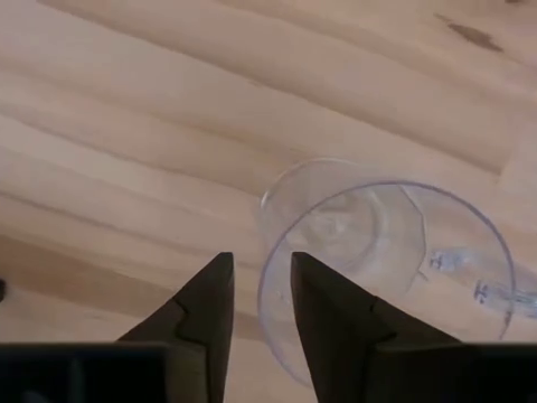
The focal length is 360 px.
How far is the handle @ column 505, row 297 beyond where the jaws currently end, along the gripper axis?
0.074 metres
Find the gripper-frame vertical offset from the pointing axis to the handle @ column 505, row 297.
down: 0.064 metres
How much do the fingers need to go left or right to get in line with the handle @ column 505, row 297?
right: 0.141 metres
